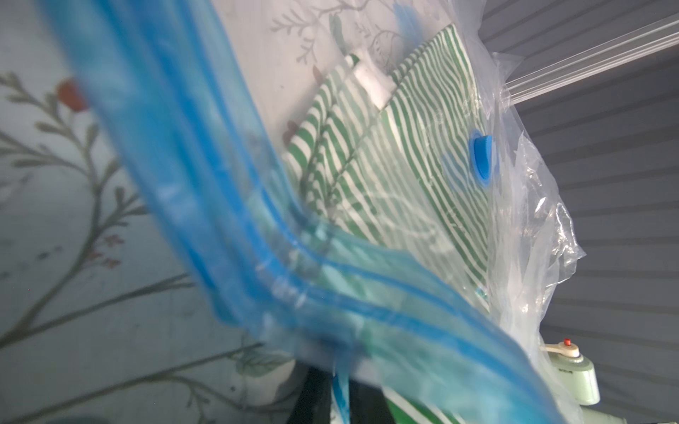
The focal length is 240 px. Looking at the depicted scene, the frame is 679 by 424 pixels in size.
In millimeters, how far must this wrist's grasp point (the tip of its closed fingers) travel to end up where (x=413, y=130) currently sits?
118

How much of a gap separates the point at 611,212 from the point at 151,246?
696 millimetres

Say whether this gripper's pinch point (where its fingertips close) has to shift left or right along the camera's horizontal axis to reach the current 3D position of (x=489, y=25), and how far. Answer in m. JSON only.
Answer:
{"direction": "right", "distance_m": 0.251}

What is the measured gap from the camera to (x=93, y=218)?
0.05 metres

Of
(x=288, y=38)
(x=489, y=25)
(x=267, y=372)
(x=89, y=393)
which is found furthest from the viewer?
(x=489, y=25)

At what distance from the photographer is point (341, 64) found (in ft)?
0.41

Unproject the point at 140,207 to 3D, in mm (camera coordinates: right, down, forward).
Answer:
(-51, -1, 61)

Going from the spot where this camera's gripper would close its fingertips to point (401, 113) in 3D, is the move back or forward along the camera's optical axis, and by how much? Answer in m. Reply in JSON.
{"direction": "forward", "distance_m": 0.045}

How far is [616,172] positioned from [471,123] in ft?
1.56

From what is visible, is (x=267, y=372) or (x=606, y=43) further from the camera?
(x=606, y=43)

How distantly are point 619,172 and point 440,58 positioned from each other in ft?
1.71

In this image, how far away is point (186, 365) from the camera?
64mm

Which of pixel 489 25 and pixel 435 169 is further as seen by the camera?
pixel 489 25

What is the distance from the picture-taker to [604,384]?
457mm

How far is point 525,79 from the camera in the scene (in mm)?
536

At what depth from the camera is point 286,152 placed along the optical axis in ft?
0.30

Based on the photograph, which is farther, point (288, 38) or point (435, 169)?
point (435, 169)

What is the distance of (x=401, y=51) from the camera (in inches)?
7.18

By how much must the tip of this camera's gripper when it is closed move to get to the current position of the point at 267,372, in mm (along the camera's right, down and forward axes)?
(-24, 0, -15)

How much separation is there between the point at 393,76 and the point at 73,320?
0.18 meters

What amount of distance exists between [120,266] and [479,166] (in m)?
0.23

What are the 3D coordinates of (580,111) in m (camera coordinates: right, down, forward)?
(0.500, -0.195, 0.493)

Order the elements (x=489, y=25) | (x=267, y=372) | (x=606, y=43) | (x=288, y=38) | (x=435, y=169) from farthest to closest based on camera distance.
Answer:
(x=606, y=43) → (x=489, y=25) → (x=435, y=169) → (x=288, y=38) → (x=267, y=372)

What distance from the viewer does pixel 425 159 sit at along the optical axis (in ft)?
0.48

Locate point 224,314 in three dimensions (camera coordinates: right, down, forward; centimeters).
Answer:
(-3.5, 2.9, 7.2)

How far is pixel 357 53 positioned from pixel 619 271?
0.63 metres

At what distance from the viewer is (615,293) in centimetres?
45.2
